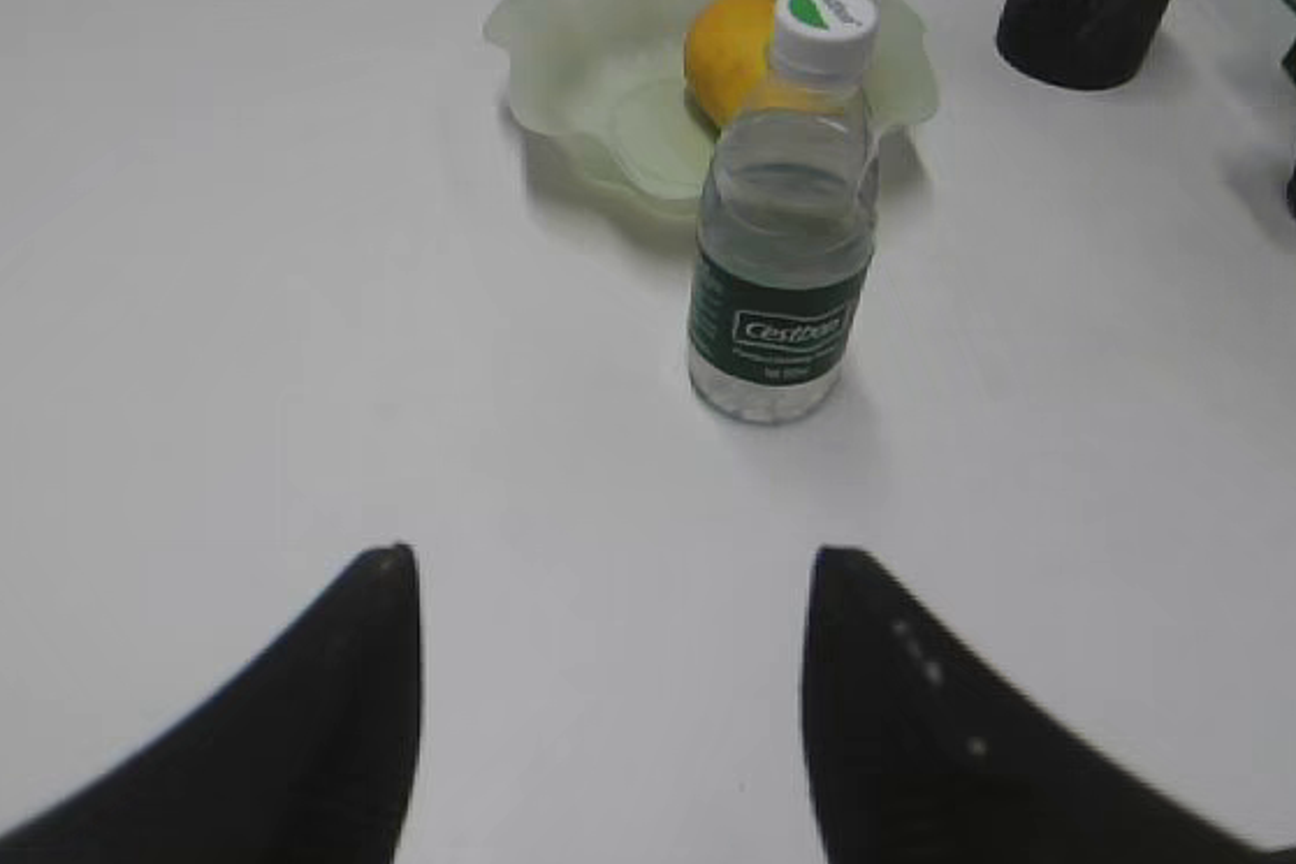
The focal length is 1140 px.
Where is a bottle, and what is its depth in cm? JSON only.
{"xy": [787, 216], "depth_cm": 37.2}
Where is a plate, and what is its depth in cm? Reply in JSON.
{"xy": [592, 28], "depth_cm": 59.3}
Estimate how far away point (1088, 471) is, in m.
0.435
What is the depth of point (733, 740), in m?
0.360
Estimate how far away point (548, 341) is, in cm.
47.5
